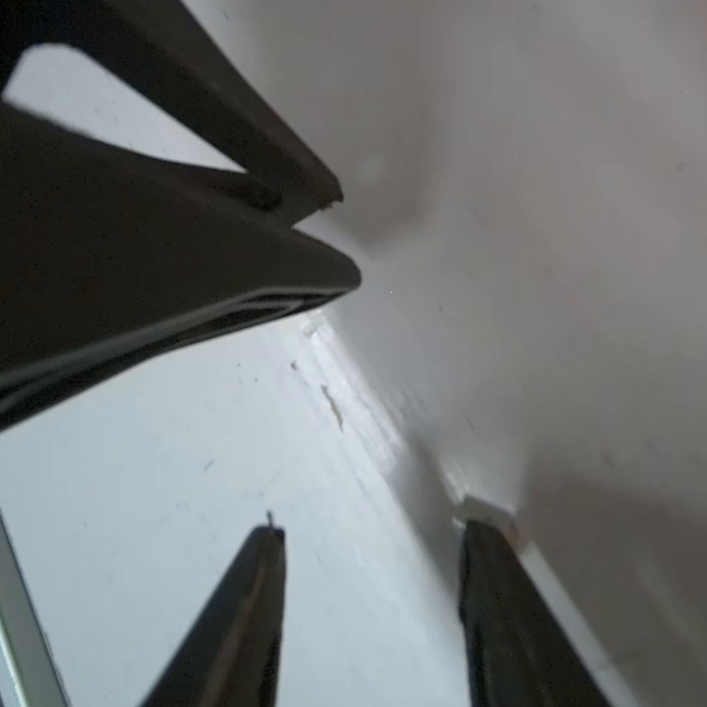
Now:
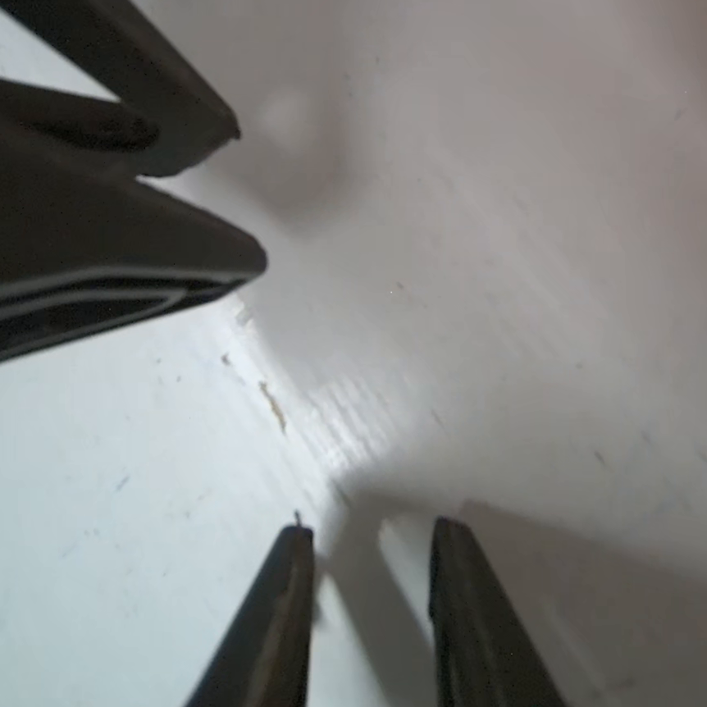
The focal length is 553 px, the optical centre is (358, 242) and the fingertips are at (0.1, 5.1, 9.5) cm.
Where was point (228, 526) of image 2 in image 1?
[293, 505]
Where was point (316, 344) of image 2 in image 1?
[373, 354]
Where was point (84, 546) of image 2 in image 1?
[177, 516]
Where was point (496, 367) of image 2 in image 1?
[521, 378]
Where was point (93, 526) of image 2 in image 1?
[183, 500]
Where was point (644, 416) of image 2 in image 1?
[647, 423]
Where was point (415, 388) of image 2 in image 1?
[451, 395]
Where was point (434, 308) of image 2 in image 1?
[469, 329]
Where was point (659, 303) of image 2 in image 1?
[660, 329]
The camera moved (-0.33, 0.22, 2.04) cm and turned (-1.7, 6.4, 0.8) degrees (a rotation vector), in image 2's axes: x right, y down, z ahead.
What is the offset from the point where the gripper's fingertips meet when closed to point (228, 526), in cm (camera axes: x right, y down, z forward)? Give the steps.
Match in image 1: (293, 505)
Lens distortion: small
Without the rotation = (293, 505) rotated by (1.7, -6.4, -0.8) degrees = (234, 491)
Disparity in y = 491 − 526 = -35 px
Pixels from centre = 491 − 242 = 249 px
Depth = (focal length × move down − pixels from centre × move ahead) ÷ disparity = (553 × 0.22 − 249 × 2.04) ÷ (-35) = (121.66 − 507.96) ÷ (-35) = -386.3 ÷ (-35) = 11.0 cm
Right of the camera ≈ -2.6 cm
Down from the camera ≈ 5.3 cm
Offset = (right, down, depth) − fingertips = (-2.6, 5.3, 11.0) − (0.1, 5.1, 9.5) = (-2.7, 0.2, 1.5) cm
Would the fingertips close on that exact spot? maybe
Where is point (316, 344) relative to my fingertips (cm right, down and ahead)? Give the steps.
Match in image 1: (373, 354)
Lens distortion: small
Without the rotation = (373, 354) rotated by (1.7, -6.4, -0.8) degrees = (313, 338)
Disparity in y = 338 − 344 = -6 px, too small to triangulate
Depth ≈ 10.3 cm
Right of the camera = (x − centre x) × depth ÷ focal length = (316 − 358) × 10.3 ÷ 553 = -0.8 cm
Down from the camera = (y − centre y) × depth ÷ focal length = (344 − 242) × 10.3 ÷ 553 = 1.9 cm
Offset = (right, down, depth) − fingertips = (-0.8, 1.9, 10.3) − (0.1, 5.1, 9.5) = (-0.9, -3.2, 0.8) cm
Would the fingertips close on that exact spot? no
